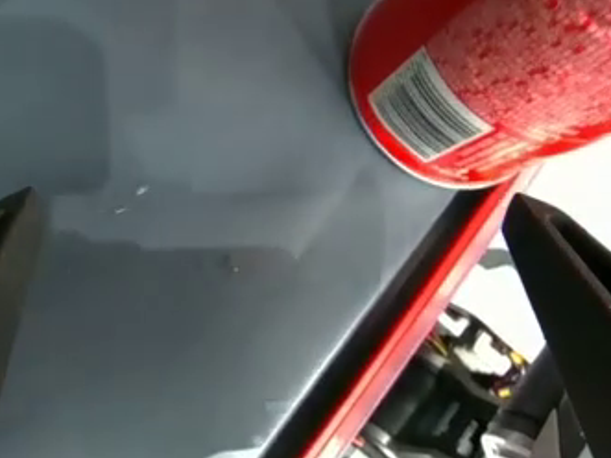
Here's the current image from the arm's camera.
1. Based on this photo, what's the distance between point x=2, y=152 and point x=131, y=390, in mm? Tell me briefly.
About 74 mm.
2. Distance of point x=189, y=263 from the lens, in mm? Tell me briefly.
It's 167 mm away.
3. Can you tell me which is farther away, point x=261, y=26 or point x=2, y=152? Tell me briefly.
Point x=261, y=26 lies farther out.
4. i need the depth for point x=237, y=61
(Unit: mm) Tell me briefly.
Estimated at 179 mm.
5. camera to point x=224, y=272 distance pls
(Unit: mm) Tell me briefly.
169 mm, roughly.
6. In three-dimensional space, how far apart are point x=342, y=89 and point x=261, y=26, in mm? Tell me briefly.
Straight line: 31 mm.
